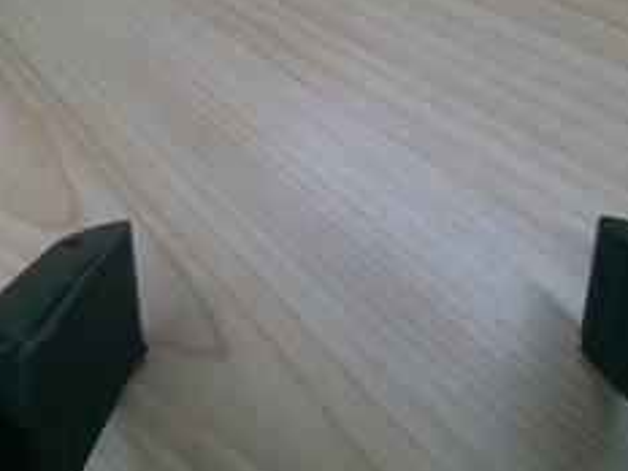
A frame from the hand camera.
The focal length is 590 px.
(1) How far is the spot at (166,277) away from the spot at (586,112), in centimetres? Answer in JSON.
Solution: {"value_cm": 9.4}
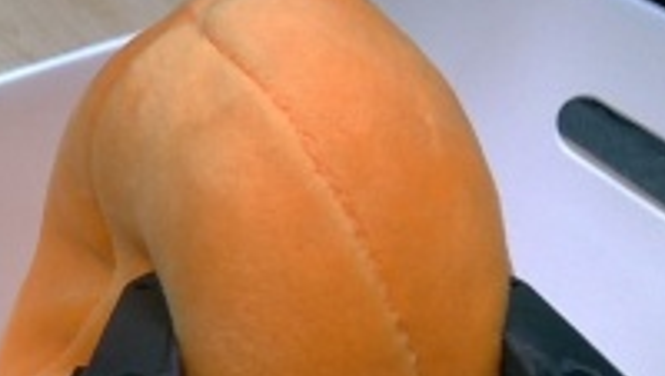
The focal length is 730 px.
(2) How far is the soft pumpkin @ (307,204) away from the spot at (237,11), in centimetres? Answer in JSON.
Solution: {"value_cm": 2.4}
